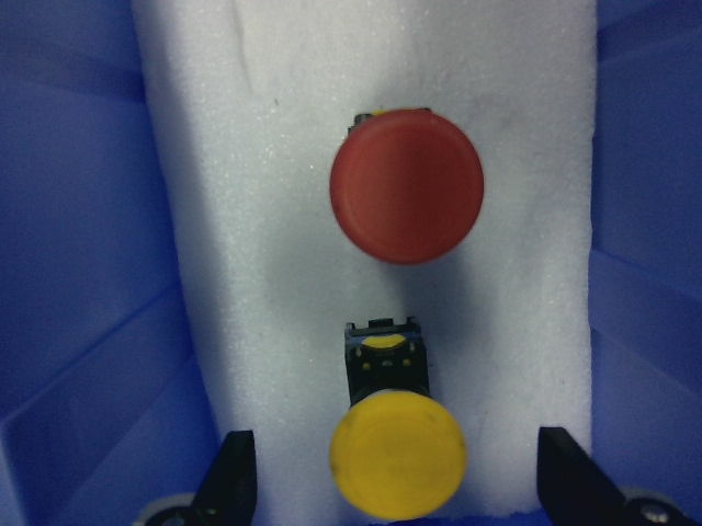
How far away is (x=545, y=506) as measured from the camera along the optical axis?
14.4 centimetres

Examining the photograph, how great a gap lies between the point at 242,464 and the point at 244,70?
0.454ft

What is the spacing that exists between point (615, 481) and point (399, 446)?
12.6 centimetres

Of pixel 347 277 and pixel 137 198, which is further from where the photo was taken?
pixel 347 277

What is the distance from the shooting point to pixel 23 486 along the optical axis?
11.3 centimetres

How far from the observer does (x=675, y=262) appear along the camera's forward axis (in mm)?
157

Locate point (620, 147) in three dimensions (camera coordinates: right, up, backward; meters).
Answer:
(0.095, 0.042, -0.181)

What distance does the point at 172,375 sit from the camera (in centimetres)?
19.4

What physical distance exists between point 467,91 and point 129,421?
0.17 meters

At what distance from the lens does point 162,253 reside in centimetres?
19.7

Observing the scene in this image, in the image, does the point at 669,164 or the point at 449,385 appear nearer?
the point at 669,164

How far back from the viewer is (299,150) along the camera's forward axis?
0.20m

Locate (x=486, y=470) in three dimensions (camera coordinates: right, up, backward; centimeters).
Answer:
(5.9, -9.2, -22.6)

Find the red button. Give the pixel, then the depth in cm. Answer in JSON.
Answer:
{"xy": [405, 199], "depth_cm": 12.3}

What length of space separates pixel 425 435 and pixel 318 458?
0.332ft

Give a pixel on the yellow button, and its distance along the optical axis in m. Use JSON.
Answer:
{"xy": [396, 455], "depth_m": 0.138}

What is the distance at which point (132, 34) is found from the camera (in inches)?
7.37

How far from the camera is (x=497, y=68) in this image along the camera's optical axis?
7.51 inches

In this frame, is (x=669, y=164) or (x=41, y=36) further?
(x=669, y=164)
